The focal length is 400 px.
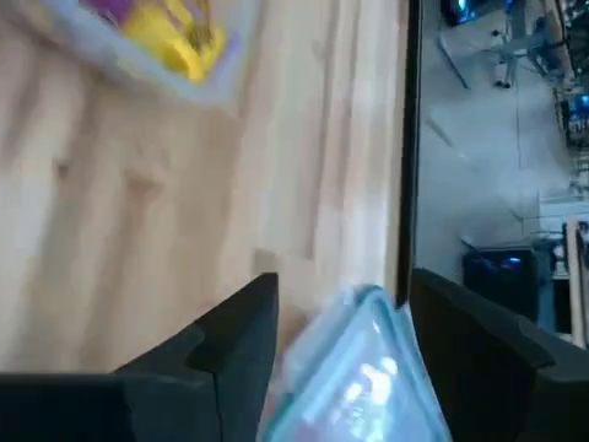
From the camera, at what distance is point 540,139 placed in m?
4.53

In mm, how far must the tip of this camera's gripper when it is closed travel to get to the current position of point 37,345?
217

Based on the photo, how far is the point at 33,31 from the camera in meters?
0.25

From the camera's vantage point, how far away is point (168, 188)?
31.3cm

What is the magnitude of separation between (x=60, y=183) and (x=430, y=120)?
9.088 feet

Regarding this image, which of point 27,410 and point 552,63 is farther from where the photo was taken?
point 552,63

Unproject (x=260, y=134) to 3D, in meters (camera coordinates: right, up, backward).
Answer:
(-0.032, 0.084, -0.393)

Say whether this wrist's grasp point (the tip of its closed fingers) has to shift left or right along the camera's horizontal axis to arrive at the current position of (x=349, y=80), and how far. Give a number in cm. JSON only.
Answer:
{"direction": "right", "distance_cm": 5.6}

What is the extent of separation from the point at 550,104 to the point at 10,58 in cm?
592.5

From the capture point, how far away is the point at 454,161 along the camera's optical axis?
293.8 cm

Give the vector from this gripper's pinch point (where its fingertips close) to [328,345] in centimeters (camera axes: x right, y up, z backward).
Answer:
(1.2, -8.2, -21.5)

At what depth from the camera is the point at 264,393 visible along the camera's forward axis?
3.44 inches

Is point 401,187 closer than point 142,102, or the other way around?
point 142,102

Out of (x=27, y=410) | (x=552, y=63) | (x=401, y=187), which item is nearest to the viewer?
(x=27, y=410)

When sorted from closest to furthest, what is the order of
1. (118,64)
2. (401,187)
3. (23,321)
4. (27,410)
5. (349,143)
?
(27,410), (23,321), (118,64), (349,143), (401,187)

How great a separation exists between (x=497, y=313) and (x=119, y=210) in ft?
0.86

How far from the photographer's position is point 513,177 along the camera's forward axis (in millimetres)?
3815

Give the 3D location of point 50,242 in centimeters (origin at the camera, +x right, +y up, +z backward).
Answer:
(-14.8, -1.3, -25.0)

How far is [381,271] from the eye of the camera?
21.03 inches

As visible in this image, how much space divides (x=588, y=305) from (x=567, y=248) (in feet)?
1.21

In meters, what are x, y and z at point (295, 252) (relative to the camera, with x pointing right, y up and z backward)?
(0.001, -0.032, -0.413)

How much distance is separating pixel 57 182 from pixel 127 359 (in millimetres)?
125

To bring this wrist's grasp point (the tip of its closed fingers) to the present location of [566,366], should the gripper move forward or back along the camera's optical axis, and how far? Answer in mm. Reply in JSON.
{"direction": "back", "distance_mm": 52}

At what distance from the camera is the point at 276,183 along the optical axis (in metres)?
0.40

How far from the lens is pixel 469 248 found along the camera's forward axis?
9.645 ft

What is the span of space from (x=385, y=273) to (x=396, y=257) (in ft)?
0.13

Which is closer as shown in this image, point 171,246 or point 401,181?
point 171,246
